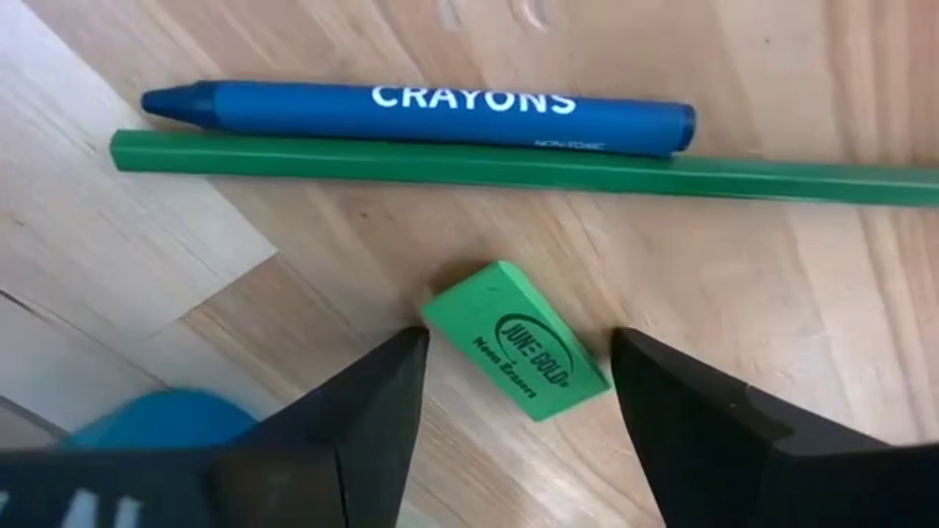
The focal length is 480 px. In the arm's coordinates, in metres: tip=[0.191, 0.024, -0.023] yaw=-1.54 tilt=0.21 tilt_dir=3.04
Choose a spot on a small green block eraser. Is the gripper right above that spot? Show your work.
Small green block eraser: at (512, 360)
Where the gripper would land: (523, 346)
Gap right in the picture: about -0.003 m
Gap up in the picture: about 0.004 m
Picture right, in the arm's axes = (cos(yaw), sin(yaw)) = (cos(-1.54), sin(-1.54)) = (0.031, -1.000)
Picture up, in the arm's axes = (-sin(yaw), cos(yaw)) = (1.000, 0.031)
Move = gap right * picture right + gap up * picture up = -0.003 * (0.031, -1.000) + 0.004 * (1.000, 0.031) = (0.004, 0.003) m
Target = tip + move = (0.191, 0.024) + (0.004, 0.003) = (0.195, 0.027) m
Distance to move = sqrt(0.004^2 + 0.003^2) = 0.005 m
Lined up (within 0.02 m)? 0.005 < 0.02, so yes
